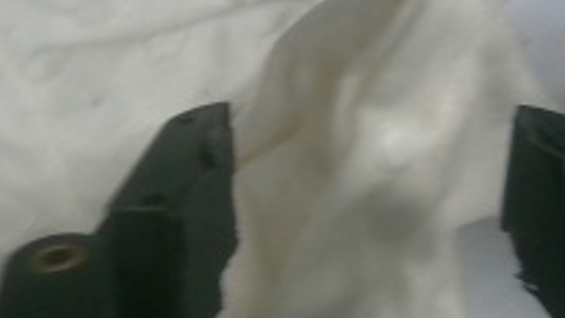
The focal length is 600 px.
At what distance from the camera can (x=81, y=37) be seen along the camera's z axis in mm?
208

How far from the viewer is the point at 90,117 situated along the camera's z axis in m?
0.188

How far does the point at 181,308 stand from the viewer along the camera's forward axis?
74 mm

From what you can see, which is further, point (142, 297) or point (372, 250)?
point (372, 250)

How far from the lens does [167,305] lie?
73 millimetres

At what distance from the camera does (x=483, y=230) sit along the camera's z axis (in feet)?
0.689

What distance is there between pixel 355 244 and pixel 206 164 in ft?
0.113

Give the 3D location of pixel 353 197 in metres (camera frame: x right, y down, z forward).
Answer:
(0.012, 0.007, 0.105)

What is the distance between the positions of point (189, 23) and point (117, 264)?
0.155 meters

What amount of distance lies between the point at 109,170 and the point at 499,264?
131mm

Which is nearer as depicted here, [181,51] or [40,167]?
[40,167]

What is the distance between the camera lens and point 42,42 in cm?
20.2

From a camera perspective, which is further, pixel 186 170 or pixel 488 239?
pixel 488 239

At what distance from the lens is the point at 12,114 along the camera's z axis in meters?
0.182

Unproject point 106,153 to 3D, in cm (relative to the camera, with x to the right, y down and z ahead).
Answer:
(-5.2, -0.2, 18.3)

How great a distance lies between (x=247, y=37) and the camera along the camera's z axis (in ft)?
0.708
